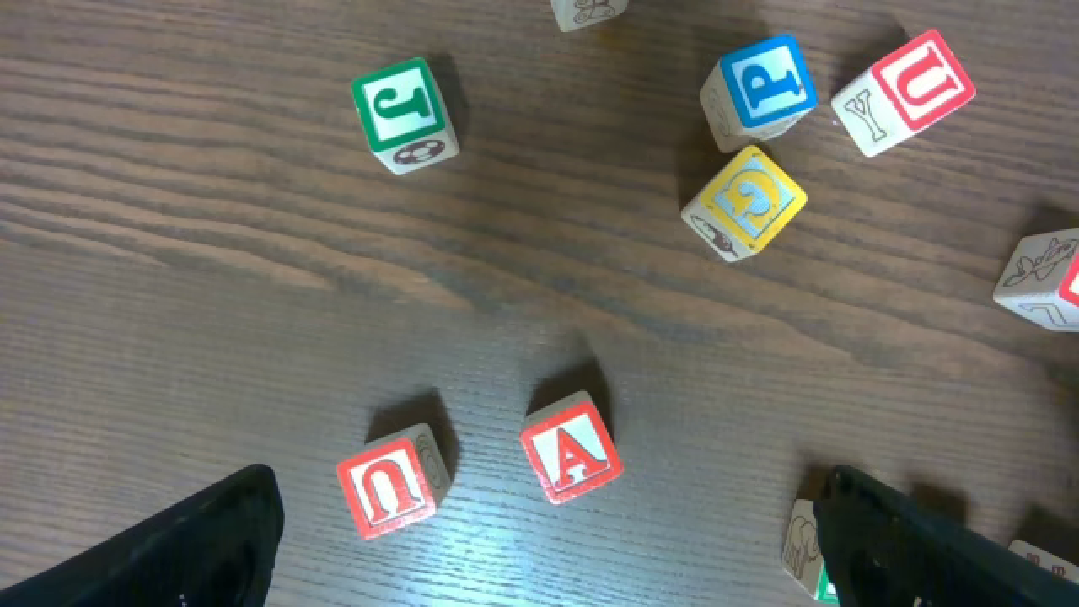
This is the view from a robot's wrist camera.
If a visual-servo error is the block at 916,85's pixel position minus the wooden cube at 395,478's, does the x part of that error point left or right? right
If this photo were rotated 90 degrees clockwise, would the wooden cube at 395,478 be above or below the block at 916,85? above
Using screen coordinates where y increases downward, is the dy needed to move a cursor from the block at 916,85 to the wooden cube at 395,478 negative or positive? positive
